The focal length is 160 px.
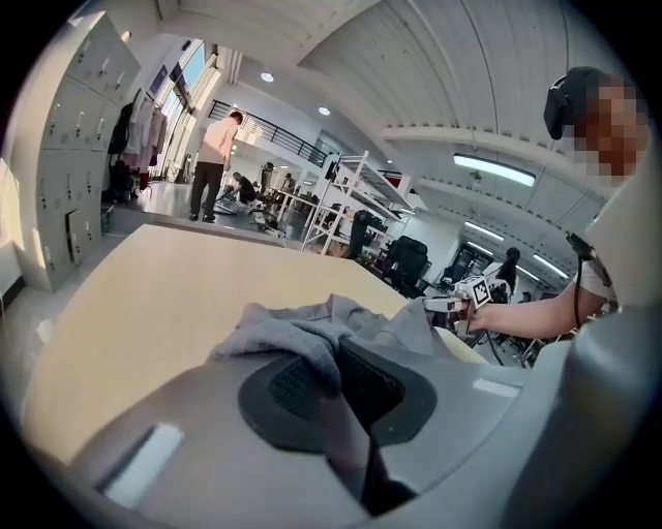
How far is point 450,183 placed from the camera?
2928 millimetres

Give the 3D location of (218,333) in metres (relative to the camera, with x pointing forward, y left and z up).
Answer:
(0.193, 0.164, -0.109)

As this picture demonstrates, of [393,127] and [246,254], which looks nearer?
[246,254]

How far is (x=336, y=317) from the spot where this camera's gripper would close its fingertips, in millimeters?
233

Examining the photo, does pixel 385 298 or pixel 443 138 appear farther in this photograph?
pixel 443 138

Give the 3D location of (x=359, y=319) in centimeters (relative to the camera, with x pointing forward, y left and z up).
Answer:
(34.6, -7.2, -13.8)

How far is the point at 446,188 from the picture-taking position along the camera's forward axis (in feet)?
9.921

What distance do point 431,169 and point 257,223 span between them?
12.757 ft

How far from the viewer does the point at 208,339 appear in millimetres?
174

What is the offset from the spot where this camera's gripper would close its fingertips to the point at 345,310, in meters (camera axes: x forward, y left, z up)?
(0.242, -0.032, -0.063)

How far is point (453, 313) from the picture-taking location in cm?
33.2

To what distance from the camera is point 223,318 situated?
0.222 m

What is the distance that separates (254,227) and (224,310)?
101.78 inches

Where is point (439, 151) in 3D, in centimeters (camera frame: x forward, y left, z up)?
(208.1, -196.3, 195.0)

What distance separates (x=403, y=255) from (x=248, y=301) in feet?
8.325

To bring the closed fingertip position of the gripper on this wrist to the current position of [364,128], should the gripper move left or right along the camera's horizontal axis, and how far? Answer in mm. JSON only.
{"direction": "right", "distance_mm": 633}

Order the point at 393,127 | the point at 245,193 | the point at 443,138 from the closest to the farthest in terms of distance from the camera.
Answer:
the point at 443,138, the point at 393,127, the point at 245,193

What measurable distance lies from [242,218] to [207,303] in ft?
9.930

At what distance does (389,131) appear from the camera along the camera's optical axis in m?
2.220

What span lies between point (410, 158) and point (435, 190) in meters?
1.266

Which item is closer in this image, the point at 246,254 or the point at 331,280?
the point at 246,254

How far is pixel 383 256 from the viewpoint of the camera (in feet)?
10.343

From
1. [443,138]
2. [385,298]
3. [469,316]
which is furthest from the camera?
[443,138]

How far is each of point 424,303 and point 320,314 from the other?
261 mm

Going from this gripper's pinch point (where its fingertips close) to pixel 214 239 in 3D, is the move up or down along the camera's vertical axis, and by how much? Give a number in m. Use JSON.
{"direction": "up", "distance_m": 0.128}

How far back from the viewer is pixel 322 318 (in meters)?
0.324

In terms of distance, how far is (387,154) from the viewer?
2.827 metres
